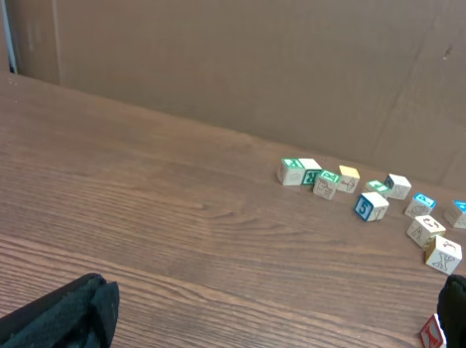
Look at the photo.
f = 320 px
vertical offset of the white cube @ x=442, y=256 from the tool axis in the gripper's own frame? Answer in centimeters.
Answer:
For the arm to point straight at the white cube @ x=442, y=256, its up/down shift in the tool frame is 18.2 cm down.
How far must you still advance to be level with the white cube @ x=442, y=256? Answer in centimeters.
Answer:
Depth-wise, along the approach, the white cube @ x=442, y=256 lies in front of the fingers by 23.8 cm.
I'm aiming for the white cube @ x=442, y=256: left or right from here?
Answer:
In the photo, the white cube @ x=442, y=256 is found to the right of the gripper.
